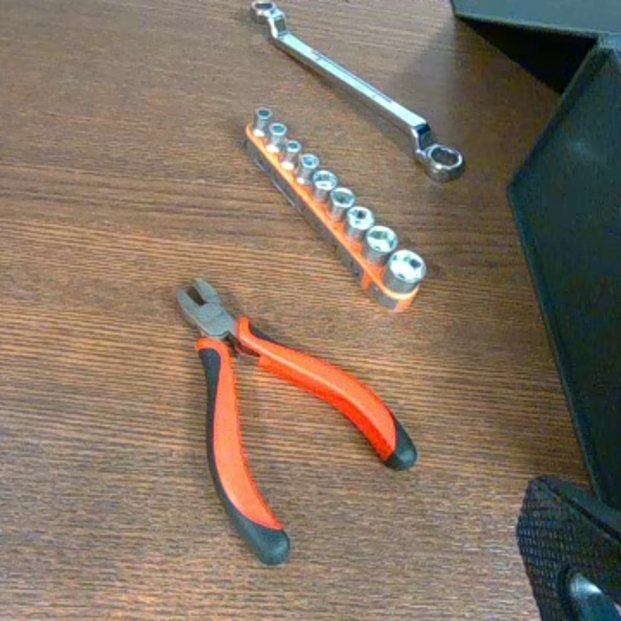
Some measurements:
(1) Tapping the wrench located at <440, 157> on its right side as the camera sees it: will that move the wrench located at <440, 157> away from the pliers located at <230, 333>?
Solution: no
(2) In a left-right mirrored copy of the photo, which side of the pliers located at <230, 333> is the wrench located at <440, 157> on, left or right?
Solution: left
